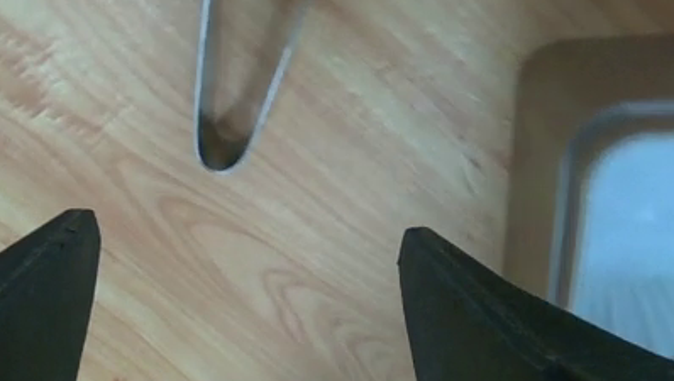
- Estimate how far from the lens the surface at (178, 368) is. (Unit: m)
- Depth: 0.271 meters.
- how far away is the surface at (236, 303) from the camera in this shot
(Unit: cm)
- About 25.6 centimeters.
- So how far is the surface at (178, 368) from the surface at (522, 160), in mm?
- About 145 millimeters.
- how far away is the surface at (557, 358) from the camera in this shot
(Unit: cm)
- The depth is 8.6 centimeters.
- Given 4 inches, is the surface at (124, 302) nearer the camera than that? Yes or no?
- no
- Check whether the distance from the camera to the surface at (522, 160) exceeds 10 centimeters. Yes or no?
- yes
